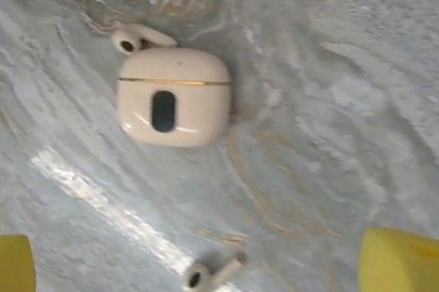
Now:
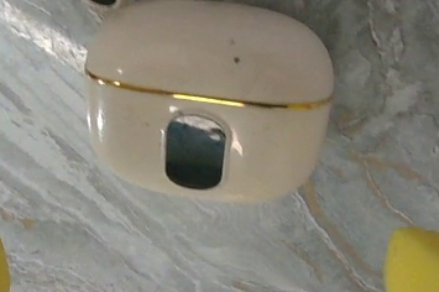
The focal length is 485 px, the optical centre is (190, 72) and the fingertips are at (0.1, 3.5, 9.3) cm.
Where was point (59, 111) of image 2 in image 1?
[106, 119]
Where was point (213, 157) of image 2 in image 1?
[171, 111]
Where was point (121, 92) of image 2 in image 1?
[131, 82]
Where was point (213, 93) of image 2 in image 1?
[170, 78]
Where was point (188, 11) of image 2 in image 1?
[165, 50]
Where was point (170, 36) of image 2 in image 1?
[153, 57]
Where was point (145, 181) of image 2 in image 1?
[141, 132]
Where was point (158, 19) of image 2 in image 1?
[151, 54]
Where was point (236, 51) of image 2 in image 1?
[181, 61]
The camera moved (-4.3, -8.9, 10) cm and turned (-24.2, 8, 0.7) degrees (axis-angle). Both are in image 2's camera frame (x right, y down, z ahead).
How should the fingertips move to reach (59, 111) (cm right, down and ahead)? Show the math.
Same point in image 1: (106, 119)
Lens distortion: small
Without the rotation = (106, 119) rotated by (24.2, -8, -0.7) degrees = (26, -93)
Disparity in y = -93 - 111 = -204 px
Pixels from centre = -93 - 72 = -165 px
Depth = (focal length · move down - pixels from centre · move ahead) / disparity = (485 · (-8.9) - (-165) · 10) / (-204) = (-4316.5 - (-1650)) / (-204) = -2666.5 / (-204) = 13.1 cm
Right of the camera = (x - centre x) · depth / focal length = (59 - 190) · 13.1 / 485 = -3.5 cm
Down from the camera = (y - centre y) · depth / focal length = (111 - 72) · 13.1 / 485 = 1.1 cm
From the fingertips = (right, down, depth) - fingertips = (-3.5, 1.1, 13.1) - (0.1, 3.5, 9.3) = (-3.6, -2.4, 3.8) cm
If I closed now, would that point be between the fingertips? no
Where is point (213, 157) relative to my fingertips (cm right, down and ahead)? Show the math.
Same point in image 1: (171, 111)
Lens distortion: small
Without the rotation = (171, 111) rotated by (24.2, -8, -0.7) degrees = (97, -101)
Disparity in y = -101 - 157 = -258 px
Pixels from centre = -101 - 72 = -173 px
Depth = (focal length · move down - pixels from centre · move ahead) / disparity = (485 · (-8.9) - (-173) · 10) / (-258) = (-4316.5 - (-1730)) / (-258) = -2586.5 / (-258) = 10.0 cm
Right of the camera = (x - centre x) · depth / focal length = (213 - 190) · 10.0 / 485 = 0.5 cm
Down from the camera = (y - centre y) · depth / focal length = (157 - 72) · 10.0 / 485 = 1.8 cm
From the fingertips = (right, down, depth) - fingertips = (0.5, 1.8, 10.0) - (0.1, 3.5, 9.3) = (0.4, -1.7, 0.7) cm
If I closed now, would that point be between the fingertips? maybe
